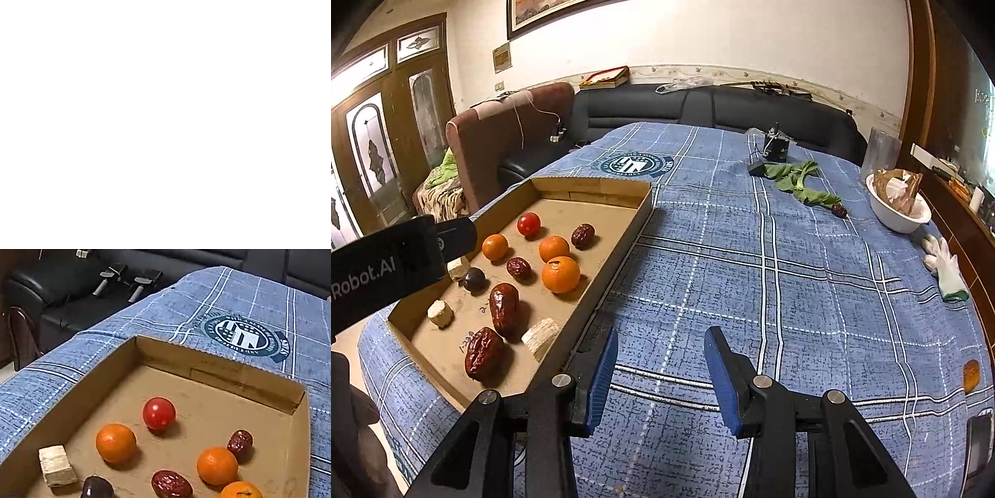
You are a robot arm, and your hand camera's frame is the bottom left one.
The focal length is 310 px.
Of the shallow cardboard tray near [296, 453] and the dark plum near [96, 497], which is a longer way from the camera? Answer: the shallow cardboard tray
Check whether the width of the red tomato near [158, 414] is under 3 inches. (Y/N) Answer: Y
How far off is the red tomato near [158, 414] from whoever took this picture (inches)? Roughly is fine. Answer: approximately 11 inches
